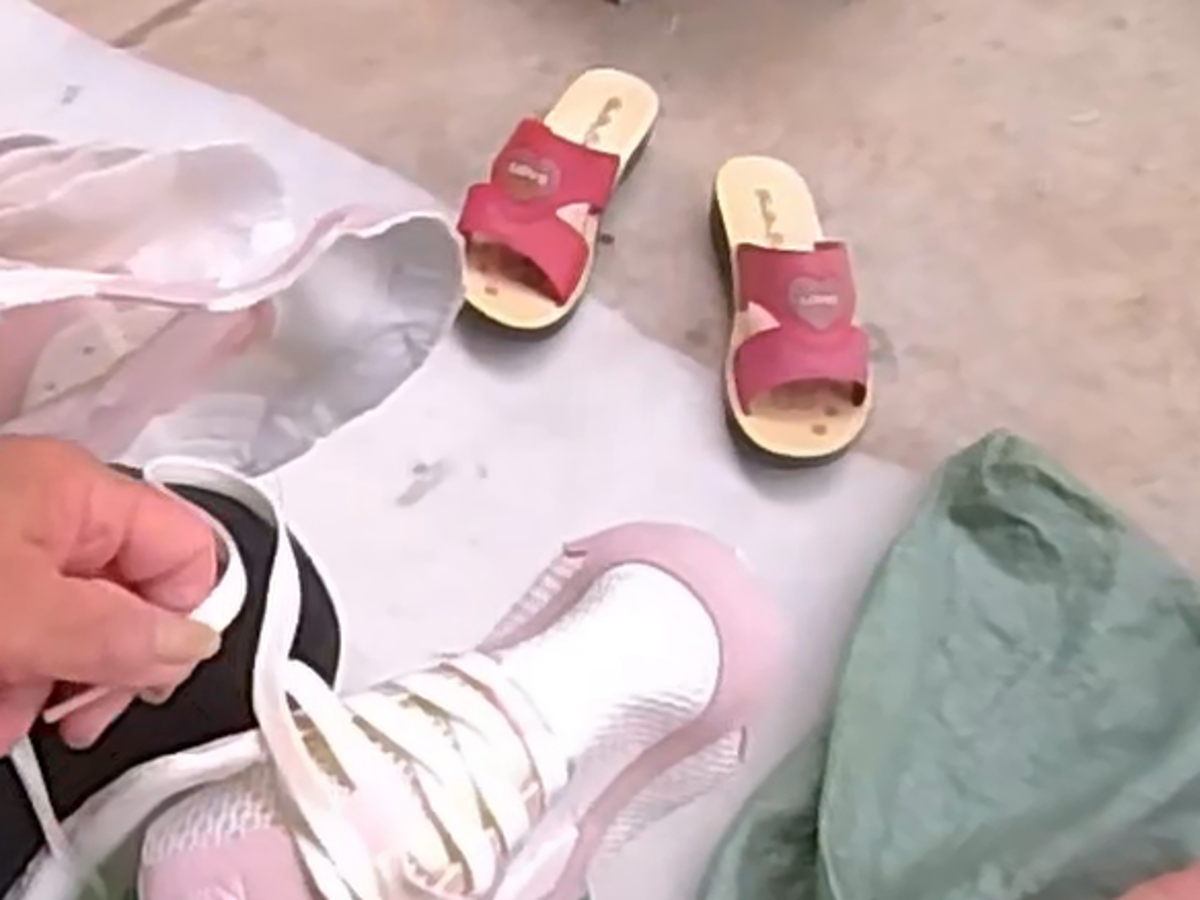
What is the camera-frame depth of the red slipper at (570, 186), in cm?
91.2
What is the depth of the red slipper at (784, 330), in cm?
87.0
